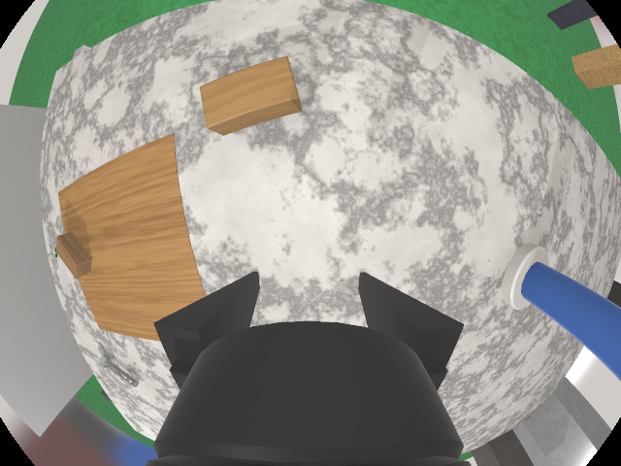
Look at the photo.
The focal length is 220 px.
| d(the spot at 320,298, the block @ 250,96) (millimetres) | 184 |
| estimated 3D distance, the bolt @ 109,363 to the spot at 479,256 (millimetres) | 606 |
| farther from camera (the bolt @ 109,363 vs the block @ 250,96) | bolt |
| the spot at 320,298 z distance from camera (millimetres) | 211 |
